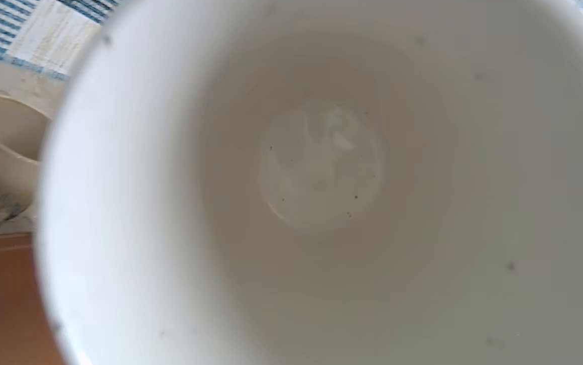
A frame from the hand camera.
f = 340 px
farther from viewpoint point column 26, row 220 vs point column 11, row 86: point column 11, row 86
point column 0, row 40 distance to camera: 50.6 cm
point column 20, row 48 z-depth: 53.4 cm
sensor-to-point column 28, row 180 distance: 29.1 cm
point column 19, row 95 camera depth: 47.2 cm
